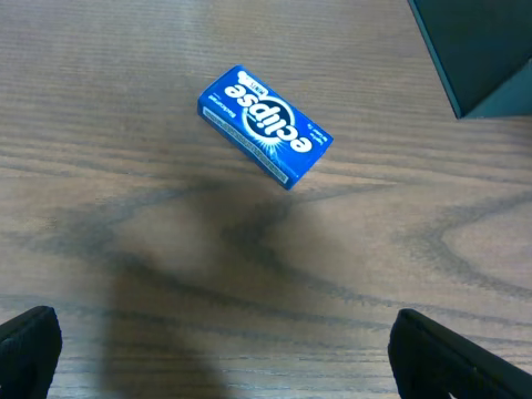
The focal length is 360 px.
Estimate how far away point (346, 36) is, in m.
0.269
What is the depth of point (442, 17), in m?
0.255
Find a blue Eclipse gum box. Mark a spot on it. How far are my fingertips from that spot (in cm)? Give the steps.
Where the fingertips would meet: at (218, 327), depth ≈ 9.5 cm
Blue Eclipse gum box: at (259, 122), depth ≈ 20.9 cm
Forward = object depth - fingertip depth = 20.9 - 9.5 = 11.4 cm
Right of the fingertips ≈ 2.3 cm
Down from the fingertips ≈ -7.9 cm
Total distance = sqrt(forward^2 + right^2 + down^2) = sqrt(11.4^2 + 2.3^2 + (-7.9)^2) = 14.1 cm
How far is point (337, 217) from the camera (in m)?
0.217
